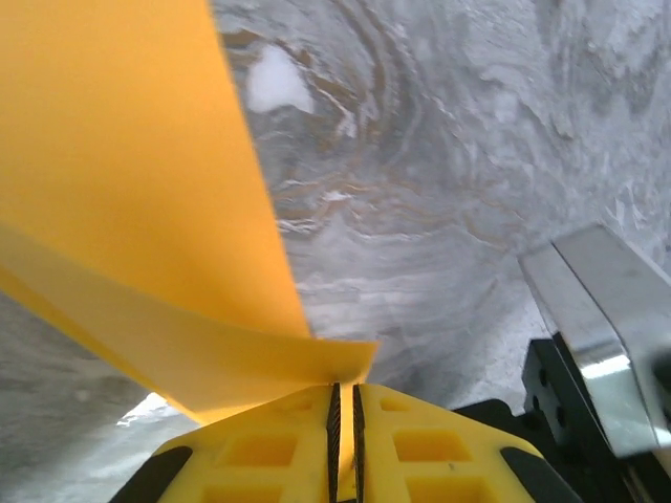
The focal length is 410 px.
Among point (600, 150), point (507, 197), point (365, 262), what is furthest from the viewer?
point (600, 150)

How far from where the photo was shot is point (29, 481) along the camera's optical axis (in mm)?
84

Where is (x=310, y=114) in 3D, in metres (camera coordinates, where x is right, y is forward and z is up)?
(-0.009, 0.121, 0.040)

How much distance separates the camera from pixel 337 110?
127 mm

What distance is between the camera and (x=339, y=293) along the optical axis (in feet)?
0.451

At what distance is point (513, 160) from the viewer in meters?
0.211

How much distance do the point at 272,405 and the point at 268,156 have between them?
0.215 feet

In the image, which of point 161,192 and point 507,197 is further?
point 507,197

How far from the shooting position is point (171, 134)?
3.49 inches

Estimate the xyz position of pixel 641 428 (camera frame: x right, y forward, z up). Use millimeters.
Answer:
(61, 83, -36)

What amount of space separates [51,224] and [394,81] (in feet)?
0.372

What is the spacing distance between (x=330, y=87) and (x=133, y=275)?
7.8 cm

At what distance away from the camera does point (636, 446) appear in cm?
8.8

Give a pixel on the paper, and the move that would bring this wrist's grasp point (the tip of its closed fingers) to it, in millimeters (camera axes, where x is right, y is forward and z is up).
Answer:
(136, 178), offset (-44, -8, 50)

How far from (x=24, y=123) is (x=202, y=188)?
0.035 m

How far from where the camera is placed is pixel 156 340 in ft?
0.316

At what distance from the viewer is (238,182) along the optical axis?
0.103 meters

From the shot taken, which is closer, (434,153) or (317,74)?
(317,74)
